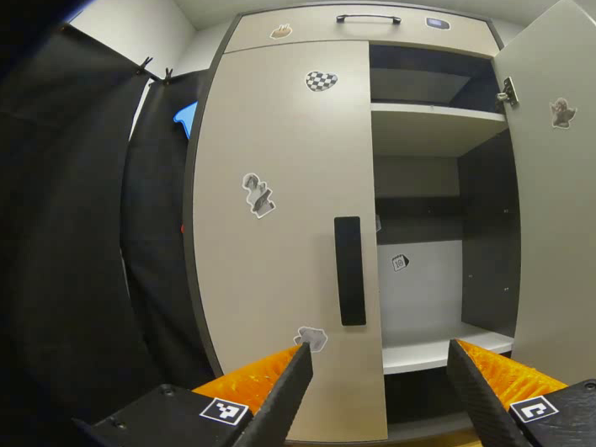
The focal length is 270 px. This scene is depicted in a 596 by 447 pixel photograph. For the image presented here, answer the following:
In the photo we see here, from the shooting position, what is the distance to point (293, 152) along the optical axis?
0.346 meters

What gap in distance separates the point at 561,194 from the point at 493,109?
236 millimetres

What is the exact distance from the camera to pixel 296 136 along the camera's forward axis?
34.7 cm

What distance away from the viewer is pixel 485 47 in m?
0.302

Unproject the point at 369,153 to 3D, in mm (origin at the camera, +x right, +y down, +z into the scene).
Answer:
(89, -105, 334)

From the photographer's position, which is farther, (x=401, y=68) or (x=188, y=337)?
(x=188, y=337)

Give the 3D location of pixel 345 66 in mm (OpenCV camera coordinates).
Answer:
(51, -271, 345)

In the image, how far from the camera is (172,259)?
794mm

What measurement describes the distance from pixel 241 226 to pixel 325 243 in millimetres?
113

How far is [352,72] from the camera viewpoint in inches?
13.53

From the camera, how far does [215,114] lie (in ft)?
1.205

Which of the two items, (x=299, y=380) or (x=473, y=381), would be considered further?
(x=299, y=380)

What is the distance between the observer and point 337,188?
0.337 metres

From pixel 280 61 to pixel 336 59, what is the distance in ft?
0.287

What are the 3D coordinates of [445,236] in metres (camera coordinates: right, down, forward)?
(0.346, 0.036, 0.566)

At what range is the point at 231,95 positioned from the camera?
0.366m

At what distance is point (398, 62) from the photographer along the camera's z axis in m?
0.392

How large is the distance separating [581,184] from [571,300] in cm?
16.8

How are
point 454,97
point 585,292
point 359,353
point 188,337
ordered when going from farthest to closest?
point 188,337 > point 454,97 > point 359,353 > point 585,292

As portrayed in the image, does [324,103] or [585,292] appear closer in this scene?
[585,292]

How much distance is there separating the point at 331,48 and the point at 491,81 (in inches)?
11.76

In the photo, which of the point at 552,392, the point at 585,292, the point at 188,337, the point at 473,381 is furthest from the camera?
the point at 188,337

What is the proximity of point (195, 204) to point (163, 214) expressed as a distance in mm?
534
